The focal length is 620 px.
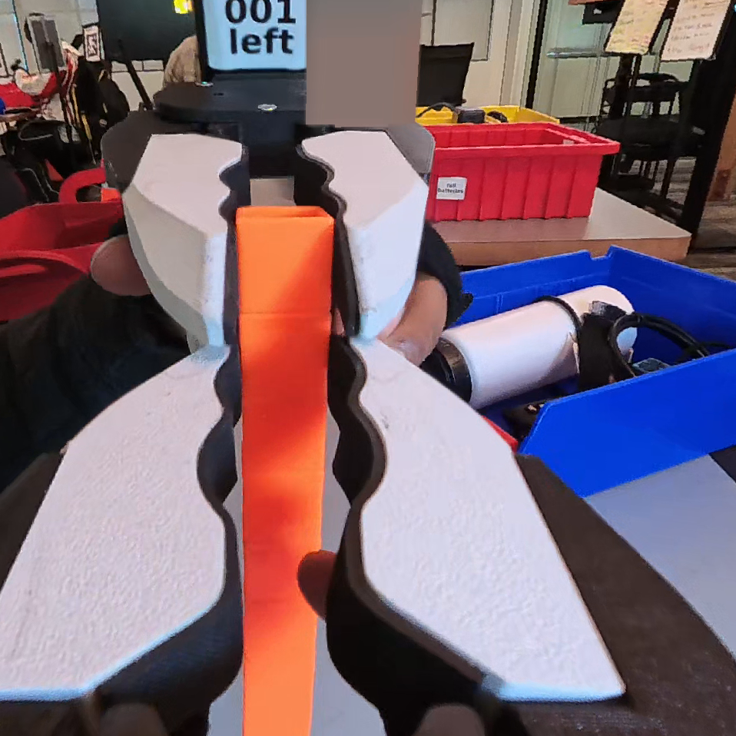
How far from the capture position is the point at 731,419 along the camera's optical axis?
0.499 m

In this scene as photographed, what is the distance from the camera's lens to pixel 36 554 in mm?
72

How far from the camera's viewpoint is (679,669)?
0.223 ft

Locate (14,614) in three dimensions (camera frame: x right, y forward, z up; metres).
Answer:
(-0.040, 0.064, -0.028)

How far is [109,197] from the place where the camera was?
1146 millimetres

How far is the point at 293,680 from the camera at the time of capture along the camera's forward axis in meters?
0.167

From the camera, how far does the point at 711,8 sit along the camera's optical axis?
2.498 meters

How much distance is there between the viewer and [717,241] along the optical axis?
11.912ft

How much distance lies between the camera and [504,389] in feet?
1.730

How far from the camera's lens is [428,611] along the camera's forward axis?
7.1cm
